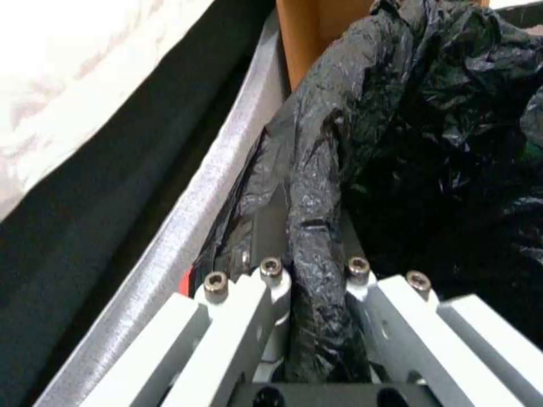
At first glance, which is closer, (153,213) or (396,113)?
(396,113)

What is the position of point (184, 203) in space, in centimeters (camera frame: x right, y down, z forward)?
(-12.9, 0.1, 40.8)

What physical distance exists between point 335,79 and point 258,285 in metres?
0.081

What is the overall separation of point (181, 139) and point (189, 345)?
0.414 metres

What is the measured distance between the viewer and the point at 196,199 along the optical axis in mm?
410

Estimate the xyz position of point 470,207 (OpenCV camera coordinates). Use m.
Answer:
(0.142, 0.003, 0.197)

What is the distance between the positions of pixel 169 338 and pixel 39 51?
257 millimetres

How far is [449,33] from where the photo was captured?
0.146 metres

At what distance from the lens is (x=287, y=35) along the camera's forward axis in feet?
2.102

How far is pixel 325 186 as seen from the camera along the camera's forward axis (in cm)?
10.7

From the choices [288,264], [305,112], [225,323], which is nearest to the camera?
[225,323]

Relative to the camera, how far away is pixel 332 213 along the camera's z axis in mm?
104

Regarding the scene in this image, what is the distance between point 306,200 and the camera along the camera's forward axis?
4.12 inches

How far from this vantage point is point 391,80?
143 mm

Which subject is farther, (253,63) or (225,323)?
(253,63)

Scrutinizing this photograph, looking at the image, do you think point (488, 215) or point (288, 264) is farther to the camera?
point (488, 215)

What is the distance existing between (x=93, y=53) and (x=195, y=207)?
0.188 metres

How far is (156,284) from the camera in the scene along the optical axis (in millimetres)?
347

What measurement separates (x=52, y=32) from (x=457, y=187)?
0.337 metres

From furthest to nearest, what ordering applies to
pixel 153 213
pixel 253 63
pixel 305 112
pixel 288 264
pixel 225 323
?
pixel 253 63
pixel 153 213
pixel 305 112
pixel 288 264
pixel 225 323

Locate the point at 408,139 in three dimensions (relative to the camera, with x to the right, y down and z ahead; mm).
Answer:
(88, -31, 178)

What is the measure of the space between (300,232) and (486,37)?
138 mm

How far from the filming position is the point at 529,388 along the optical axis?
60 mm
